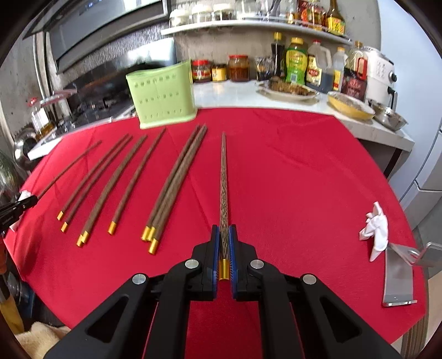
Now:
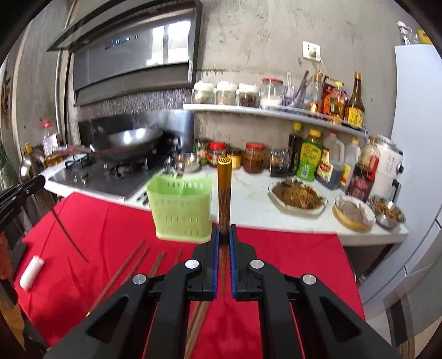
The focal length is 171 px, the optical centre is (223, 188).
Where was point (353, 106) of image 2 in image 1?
[332, 16]
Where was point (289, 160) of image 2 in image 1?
[275, 66]
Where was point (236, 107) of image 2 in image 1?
[213, 22]
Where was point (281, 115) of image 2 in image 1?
[258, 24]
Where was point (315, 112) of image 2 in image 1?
[293, 20]
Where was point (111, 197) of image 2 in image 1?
[99, 122]
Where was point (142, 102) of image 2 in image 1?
[122, 45]
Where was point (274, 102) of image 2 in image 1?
[249, 14]
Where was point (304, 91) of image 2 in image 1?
[278, 5]
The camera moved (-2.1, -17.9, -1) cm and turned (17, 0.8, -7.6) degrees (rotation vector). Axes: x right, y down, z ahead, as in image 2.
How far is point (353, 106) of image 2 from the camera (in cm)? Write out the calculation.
Same point in image 1: (332, 16)
Lens distortion: too large to triangulate
Depth by eye ~ 49.4 cm
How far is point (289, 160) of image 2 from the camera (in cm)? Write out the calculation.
Same point in image 1: (275, 66)
Lens distortion: too large to triangulate
Depth by eye ~ 72.2 cm
